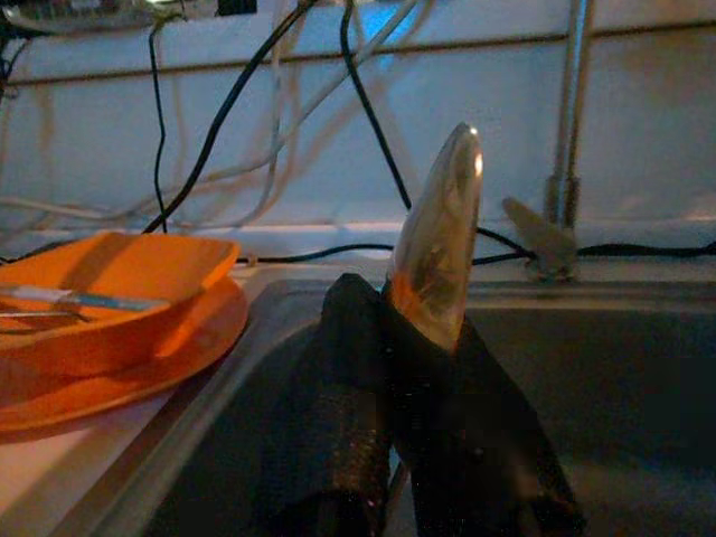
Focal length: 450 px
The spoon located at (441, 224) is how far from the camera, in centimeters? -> That's 7.1 centimeters.
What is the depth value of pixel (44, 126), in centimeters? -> Around 43.9 centimeters.
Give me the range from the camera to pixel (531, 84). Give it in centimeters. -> 34.7 centimeters.
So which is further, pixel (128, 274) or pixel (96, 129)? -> It's pixel (96, 129).
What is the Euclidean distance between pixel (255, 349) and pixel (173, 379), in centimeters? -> Around 6.3 centimeters.
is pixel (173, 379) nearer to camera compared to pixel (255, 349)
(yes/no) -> yes
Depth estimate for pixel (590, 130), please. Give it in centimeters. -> Around 35.5 centimeters.
